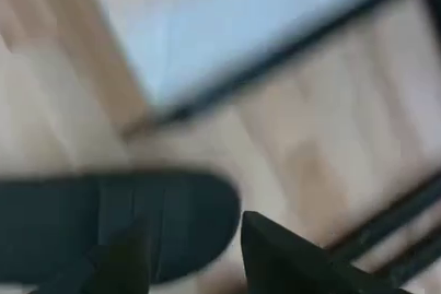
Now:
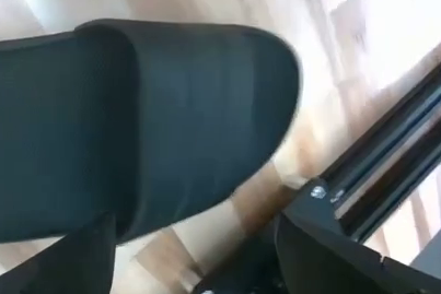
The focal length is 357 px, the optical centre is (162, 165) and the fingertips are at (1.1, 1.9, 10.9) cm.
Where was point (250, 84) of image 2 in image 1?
[190, 203]
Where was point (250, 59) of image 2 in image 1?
[188, 191]
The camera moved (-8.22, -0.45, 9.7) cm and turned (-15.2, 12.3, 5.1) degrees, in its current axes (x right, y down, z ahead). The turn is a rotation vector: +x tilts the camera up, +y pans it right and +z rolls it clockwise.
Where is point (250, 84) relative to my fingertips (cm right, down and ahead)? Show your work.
Match in image 1: (190, 203)
Lens distortion: small
Corrected for the turn = (190, 203) rotated by (15.2, -12.3, -5.1) degrees = (112, 108)
Disparity in x = 112 - 250 = -138 px
Pixels from centre = 112 - 162 = -50 px
Depth = (focal length * move right - pixels from centre * move ahead) / disparity = (357 * (-8.22) - (-50) * 9.7) / (-138) = (-2934.54 - (-485)) / (-138) = -2449.54 / (-138) = 17.8 cm
Right of the camera = (x - centre x) * depth / focal length = (250 - 162) * 17.8 / 357 = 4.4 cm
Down from the camera = (y - centre y) * depth / focal length = (84 - 165) * 17.8 / 357 = -4.0 cm
Offset = (right, down, depth) - fingertips = (4.4, -4.0, 17.8) - (1.1, 1.9, 10.9) = (3.3, -5.9, 6.9) cm
If I closed now, would that point be between the fingertips? no
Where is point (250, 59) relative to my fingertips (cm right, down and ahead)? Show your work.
Match in image 1: (188, 191)
Lens distortion: small
Corrected for the turn = (188, 191) rotated by (15.2, -12.3, -5.1) degrees = (108, 96)
Disparity in x = 108 - 250 = -142 px
Pixels from centre = 108 - 162 = -54 px
Depth = (focal length * move right - pixels from centre * move ahead) / disparity = (357 * (-8.22) - (-54) * 9.7) / (-142) = (-2934.54 - (-523.8)) / (-142) = -2410.74 / (-142) = 17.0 cm
Right of the camera = (x - centre x) * depth / focal length = (250 - 162) * 17.0 / 357 = 4.2 cm
Down from the camera = (y - centre y) * depth / focal length = (59 - 165) * 17.0 / 357 = -5.0 cm
Offset = (right, down, depth) - fingertips = (4.2, -5.0, 17.0) - (1.1, 1.9, 10.9) = (3.1, -6.9, 6.1) cm
If I closed now, would that point be between the fingertips? no
